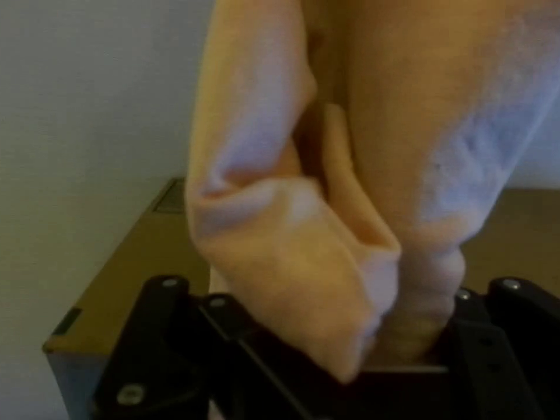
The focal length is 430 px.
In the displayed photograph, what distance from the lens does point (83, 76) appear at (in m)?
0.445

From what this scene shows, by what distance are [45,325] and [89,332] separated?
0.453 metres

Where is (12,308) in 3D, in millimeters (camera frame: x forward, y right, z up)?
(627, -406, -149)

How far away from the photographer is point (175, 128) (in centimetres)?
46.2

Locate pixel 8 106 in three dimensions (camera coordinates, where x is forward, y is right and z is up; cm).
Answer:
(47.0, -30.9, 11.8)

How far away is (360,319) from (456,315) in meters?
0.029

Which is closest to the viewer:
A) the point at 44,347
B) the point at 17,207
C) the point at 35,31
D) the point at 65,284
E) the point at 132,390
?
the point at 132,390

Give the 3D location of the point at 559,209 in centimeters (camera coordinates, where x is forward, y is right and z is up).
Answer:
(41.0, 25.6, 0.1)

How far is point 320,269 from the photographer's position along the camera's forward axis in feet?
0.364

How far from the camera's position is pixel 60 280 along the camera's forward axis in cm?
59.0

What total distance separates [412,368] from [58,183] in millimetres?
518

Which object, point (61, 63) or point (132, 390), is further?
point (61, 63)

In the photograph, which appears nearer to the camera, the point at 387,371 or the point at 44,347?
the point at 387,371

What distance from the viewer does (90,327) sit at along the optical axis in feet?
0.884

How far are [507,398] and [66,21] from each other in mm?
480

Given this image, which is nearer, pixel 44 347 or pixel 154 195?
pixel 44 347

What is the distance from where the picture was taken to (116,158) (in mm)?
487

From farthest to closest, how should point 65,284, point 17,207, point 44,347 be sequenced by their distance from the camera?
1. point 65,284
2. point 17,207
3. point 44,347

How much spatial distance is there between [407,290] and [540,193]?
1.277ft

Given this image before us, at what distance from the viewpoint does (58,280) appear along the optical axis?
1.937 feet

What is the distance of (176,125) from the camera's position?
0.461 meters

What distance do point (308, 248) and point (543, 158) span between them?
1.332ft

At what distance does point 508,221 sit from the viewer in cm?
39.2
